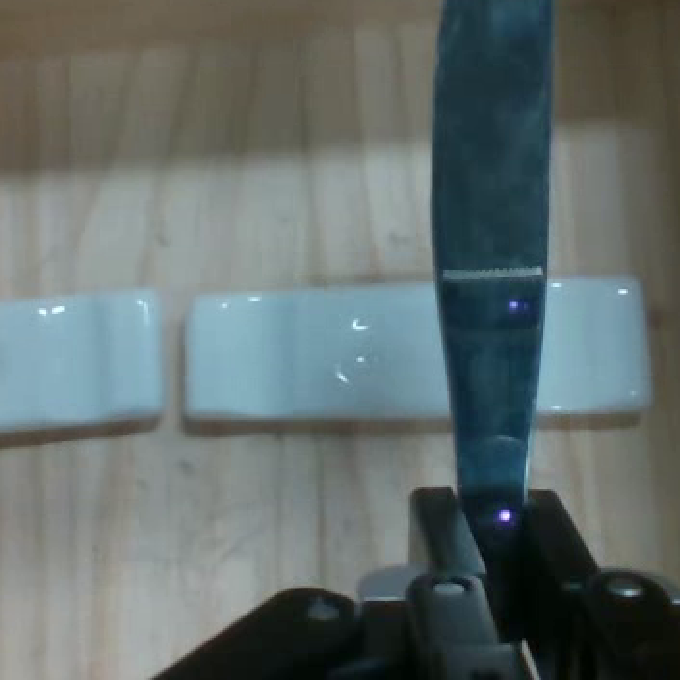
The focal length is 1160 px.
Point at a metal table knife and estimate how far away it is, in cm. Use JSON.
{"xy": [494, 172], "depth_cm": 17.3}
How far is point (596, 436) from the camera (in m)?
0.288
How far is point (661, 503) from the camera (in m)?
0.283
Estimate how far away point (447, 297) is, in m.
0.179
